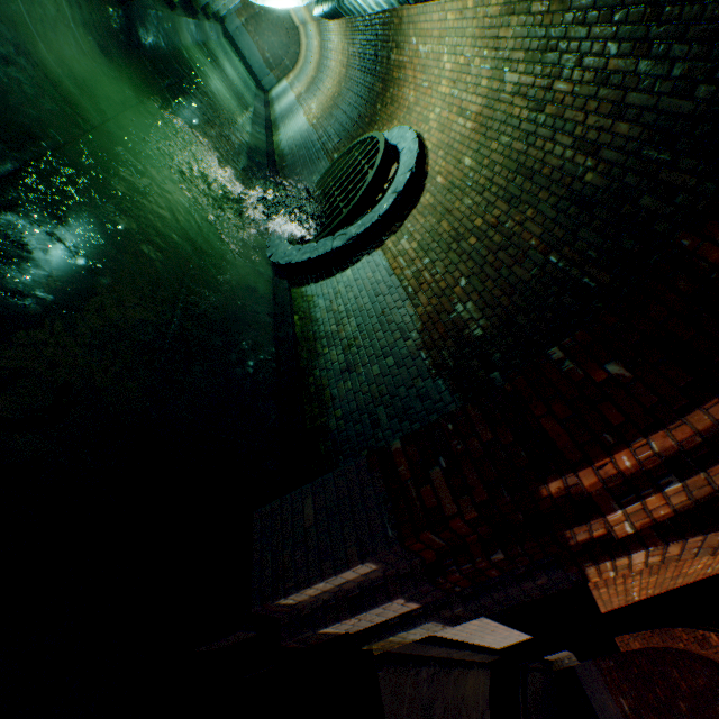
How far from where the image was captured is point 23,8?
12.8 ft

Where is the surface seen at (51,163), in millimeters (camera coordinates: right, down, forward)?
(-3101, -1971, 3615)

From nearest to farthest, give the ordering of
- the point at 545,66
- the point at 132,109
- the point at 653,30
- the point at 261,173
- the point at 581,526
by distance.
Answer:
the point at 581,526 → the point at 653,30 → the point at 545,66 → the point at 132,109 → the point at 261,173

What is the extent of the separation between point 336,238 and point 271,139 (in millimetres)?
11790

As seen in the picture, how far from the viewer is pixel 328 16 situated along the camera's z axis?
26.8 feet

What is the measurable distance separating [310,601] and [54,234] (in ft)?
12.2

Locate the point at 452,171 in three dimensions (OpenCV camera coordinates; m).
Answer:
(1.30, -2.64, 5.05)

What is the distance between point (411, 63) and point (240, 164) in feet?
17.8

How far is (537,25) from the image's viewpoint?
3.50 metres

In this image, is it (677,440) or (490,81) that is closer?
(677,440)

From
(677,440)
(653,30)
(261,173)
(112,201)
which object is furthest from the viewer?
(261,173)

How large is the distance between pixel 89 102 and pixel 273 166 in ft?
25.3

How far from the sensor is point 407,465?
7.62ft

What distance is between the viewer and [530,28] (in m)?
3.60

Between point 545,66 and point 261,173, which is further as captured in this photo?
point 261,173

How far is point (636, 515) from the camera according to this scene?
1.93 meters

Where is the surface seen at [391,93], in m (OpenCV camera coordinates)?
(0.69, -5.72, 7.75)

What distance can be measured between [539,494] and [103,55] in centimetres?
821

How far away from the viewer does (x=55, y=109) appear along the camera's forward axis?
12.8 ft

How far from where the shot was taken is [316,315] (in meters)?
5.28

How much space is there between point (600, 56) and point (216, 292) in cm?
469

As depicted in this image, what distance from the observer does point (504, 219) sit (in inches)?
154

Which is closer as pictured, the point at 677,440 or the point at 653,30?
the point at 677,440
